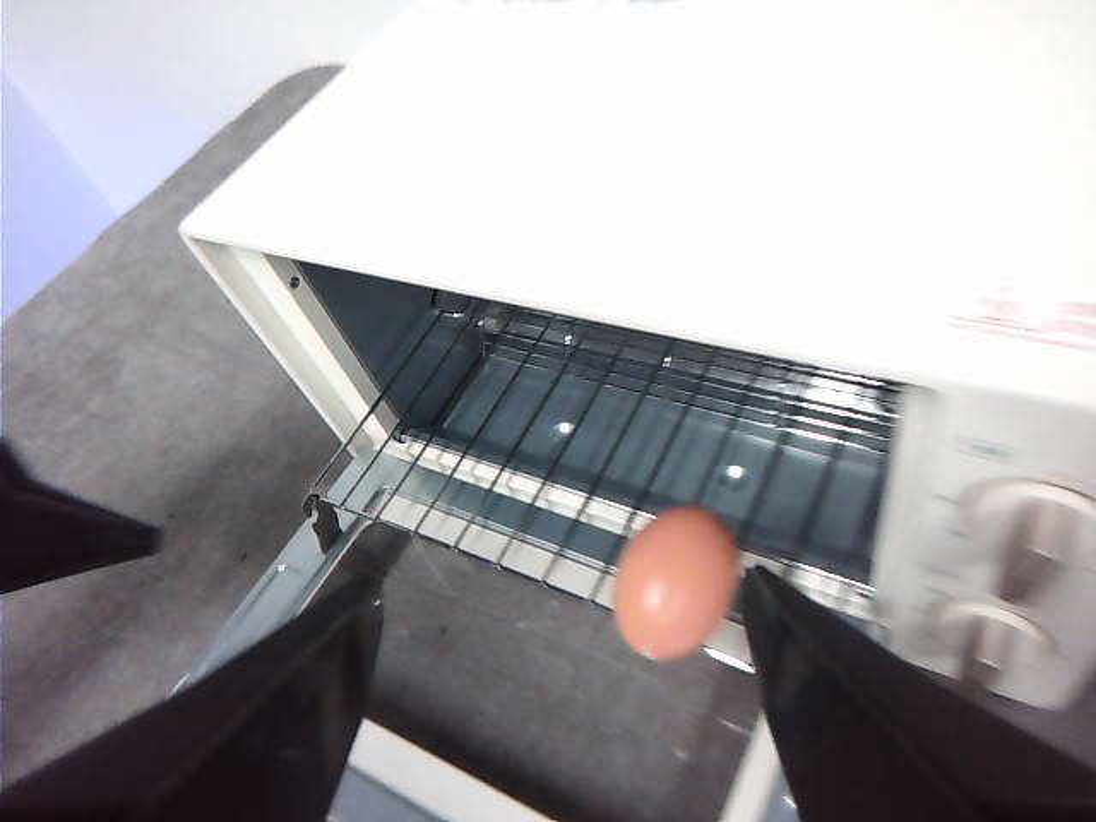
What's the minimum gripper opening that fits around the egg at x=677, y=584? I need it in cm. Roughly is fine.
6 centimetres
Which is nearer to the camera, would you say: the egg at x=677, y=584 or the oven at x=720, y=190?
the oven
